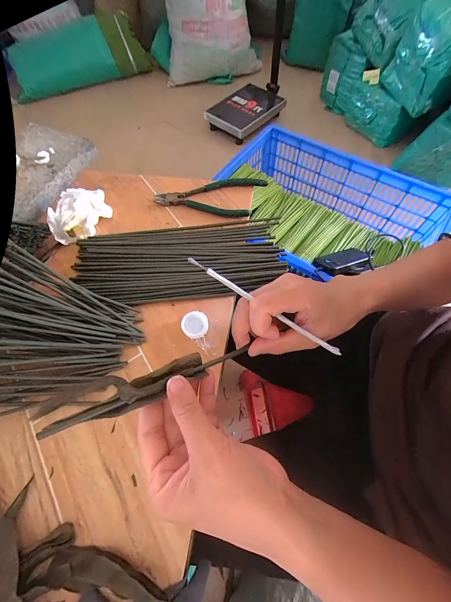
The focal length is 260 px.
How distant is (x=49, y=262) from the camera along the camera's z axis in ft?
1.252

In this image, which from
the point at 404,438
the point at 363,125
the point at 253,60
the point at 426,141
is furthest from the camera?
the point at 253,60

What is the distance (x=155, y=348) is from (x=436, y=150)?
1409 mm

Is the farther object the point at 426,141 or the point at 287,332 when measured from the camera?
the point at 426,141

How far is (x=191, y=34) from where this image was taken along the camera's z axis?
1.519 m

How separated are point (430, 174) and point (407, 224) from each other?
52.1 centimetres

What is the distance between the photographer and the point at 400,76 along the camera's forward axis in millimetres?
1063

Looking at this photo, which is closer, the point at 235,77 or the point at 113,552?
the point at 113,552

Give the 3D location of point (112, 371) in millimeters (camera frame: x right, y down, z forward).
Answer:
(-134, 84, 307)

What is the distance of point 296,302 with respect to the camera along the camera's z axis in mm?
202

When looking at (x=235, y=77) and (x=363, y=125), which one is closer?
(x=363, y=125)

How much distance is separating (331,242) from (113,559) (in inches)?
30.62

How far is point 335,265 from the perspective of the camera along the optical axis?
64.7 cm

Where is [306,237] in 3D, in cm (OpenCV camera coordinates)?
(24.0, -18.7, 76.9)

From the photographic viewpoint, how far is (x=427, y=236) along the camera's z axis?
0.803m

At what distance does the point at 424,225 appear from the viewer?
32.04 inches

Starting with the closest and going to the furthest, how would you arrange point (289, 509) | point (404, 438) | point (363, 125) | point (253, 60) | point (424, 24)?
1. point (289, 509)
2. point (404, 438)
3. point (424, 24)
4. point (363, 125)
5. point (253, 60)

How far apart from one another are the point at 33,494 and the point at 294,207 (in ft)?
2.813

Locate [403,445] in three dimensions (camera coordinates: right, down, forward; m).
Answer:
(0.206, 0.167, 0.299)

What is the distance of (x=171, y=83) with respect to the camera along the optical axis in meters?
1.682

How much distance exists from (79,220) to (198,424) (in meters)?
0.357

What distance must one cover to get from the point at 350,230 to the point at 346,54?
42.85 inches

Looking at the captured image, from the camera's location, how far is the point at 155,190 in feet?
1.456
